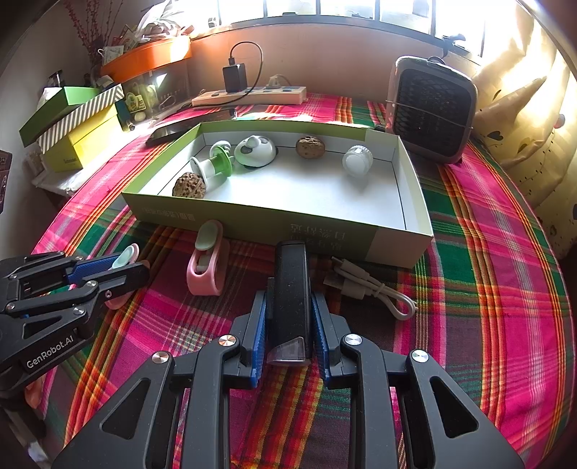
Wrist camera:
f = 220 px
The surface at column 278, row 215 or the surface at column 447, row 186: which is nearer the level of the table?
It's the surface at column 447, row 186.

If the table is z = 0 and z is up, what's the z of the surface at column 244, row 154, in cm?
It's 1.7cm up.

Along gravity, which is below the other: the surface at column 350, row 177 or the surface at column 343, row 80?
It's the surface at column 350, row 177.

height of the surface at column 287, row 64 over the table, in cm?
It's 7.2cm up.

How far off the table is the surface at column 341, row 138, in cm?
It's 2.3cm up.

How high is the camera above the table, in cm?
The camera is at 12.3cm.

